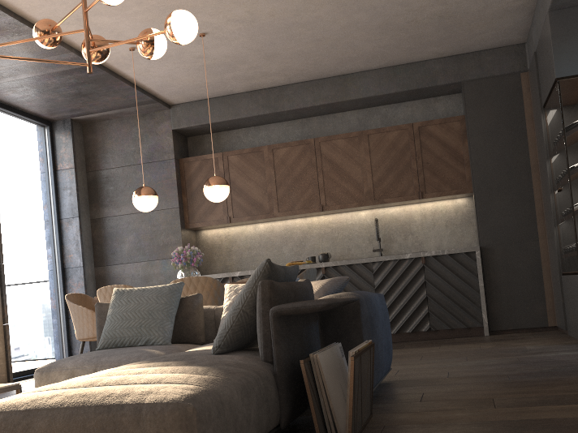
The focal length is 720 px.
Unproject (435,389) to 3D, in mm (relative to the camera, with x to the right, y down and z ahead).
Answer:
(838, 991, 4068)

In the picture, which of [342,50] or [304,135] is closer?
[342,50]

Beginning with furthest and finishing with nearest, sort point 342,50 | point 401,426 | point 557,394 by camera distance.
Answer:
point 342,50 → point 557,394 → point 401,426

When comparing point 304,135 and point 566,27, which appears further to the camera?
point 304,135

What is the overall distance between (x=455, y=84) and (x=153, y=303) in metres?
4.84

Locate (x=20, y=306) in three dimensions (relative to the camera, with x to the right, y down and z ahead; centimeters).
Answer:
(-292, 97, 766)

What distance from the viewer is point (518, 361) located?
507 cm

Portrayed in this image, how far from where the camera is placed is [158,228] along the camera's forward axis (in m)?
8.66

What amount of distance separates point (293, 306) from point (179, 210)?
5.91 metres

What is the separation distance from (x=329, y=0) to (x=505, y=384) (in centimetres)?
362

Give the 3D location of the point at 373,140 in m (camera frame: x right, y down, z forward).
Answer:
(0.95, -0.86, 8.28)

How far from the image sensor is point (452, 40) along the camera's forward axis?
24.7 ft

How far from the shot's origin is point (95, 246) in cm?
884

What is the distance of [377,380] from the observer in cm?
395

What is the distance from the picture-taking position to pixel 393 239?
847 cm

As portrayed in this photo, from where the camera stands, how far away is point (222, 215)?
8.63 m

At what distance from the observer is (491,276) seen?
769 centimetres

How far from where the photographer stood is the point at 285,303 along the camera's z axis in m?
3.09

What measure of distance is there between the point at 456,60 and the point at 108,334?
204 inches

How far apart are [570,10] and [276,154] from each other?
3.58m

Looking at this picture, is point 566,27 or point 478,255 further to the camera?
point 478,255

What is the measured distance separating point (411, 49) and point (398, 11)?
3.58ft

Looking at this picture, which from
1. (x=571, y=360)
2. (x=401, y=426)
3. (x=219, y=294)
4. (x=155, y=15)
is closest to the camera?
(x=401, y=426)
